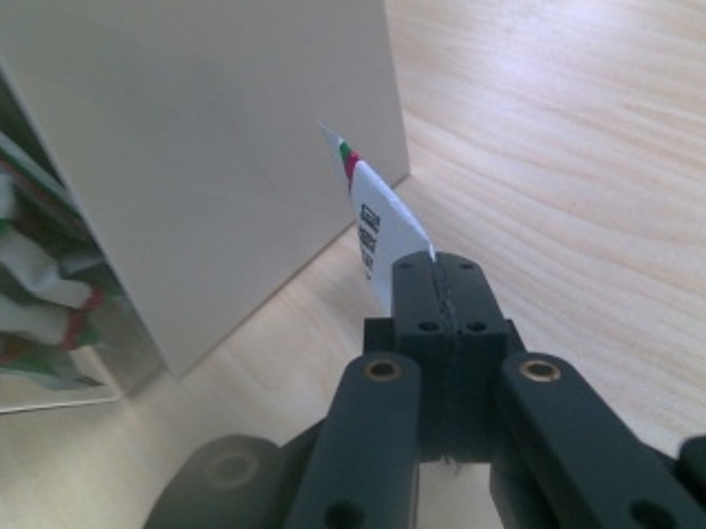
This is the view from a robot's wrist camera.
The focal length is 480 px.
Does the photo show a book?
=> No.
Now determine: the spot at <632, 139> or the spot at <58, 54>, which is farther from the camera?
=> The spot at <632, 139>.
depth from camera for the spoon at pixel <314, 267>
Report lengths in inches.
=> Not in view.
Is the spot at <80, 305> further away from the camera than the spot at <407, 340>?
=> Yes.
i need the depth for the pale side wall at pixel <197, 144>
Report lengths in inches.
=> Roughly 5.3 inches.
